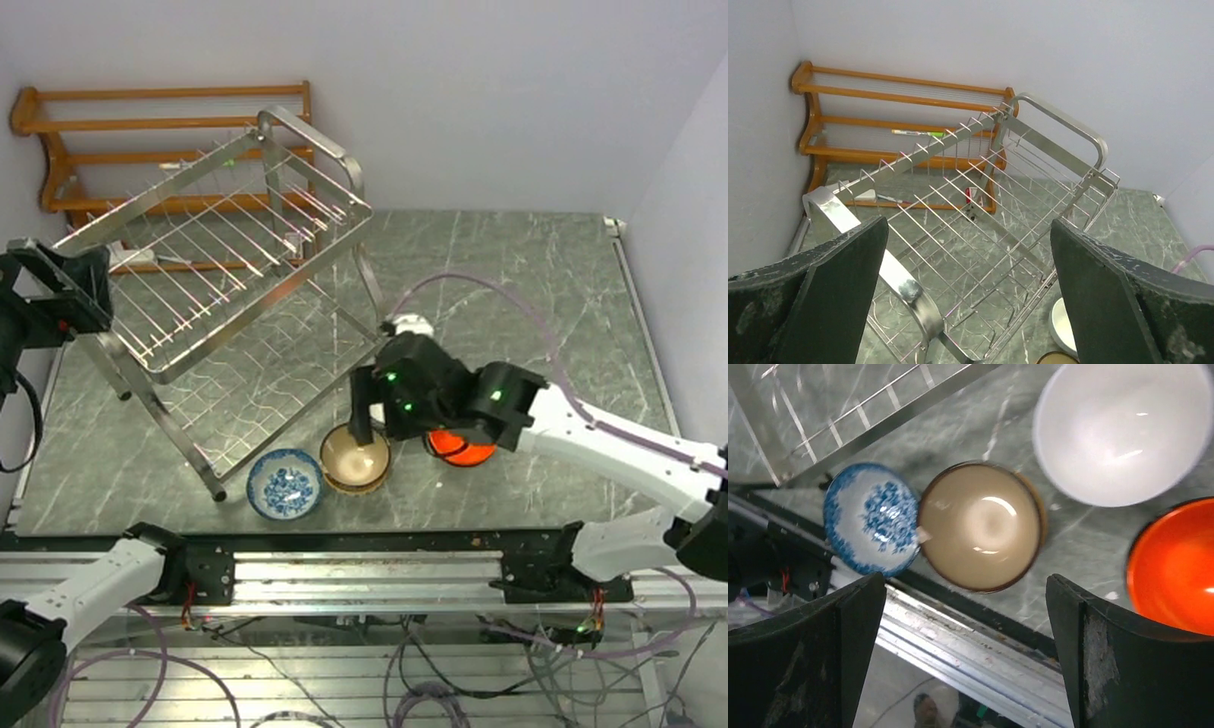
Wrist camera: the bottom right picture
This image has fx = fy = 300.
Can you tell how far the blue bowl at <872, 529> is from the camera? 351 millimeters
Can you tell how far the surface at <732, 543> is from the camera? 367 millimeters
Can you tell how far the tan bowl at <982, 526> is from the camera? 300 millimeters
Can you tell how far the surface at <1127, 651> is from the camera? 70 millimeters
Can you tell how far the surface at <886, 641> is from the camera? 398 millimeters
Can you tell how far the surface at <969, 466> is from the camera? 245 millimeters
